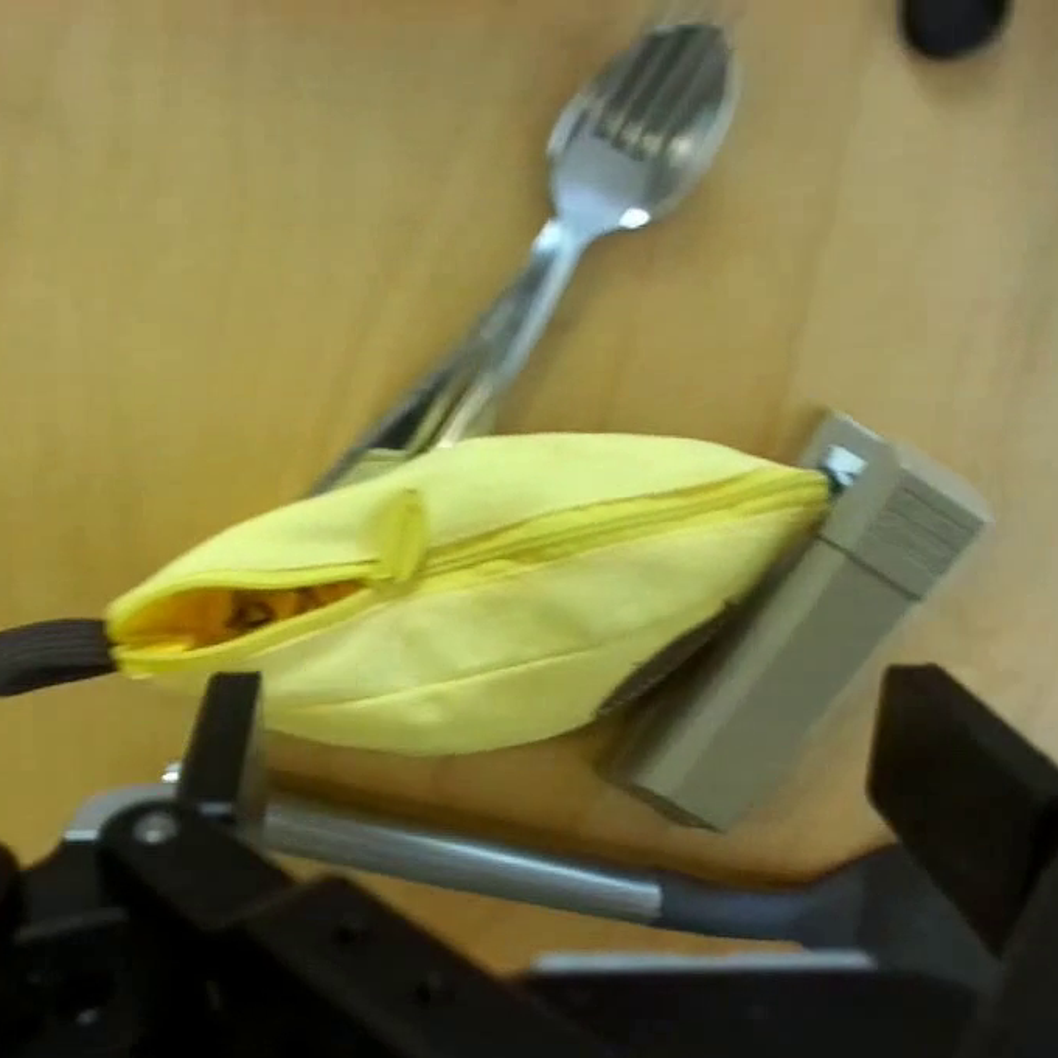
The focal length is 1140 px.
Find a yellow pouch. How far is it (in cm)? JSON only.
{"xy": [441, 603], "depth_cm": 30.8}
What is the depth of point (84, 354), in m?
0.346
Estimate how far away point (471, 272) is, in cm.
34.9
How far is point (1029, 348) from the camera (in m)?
0.366
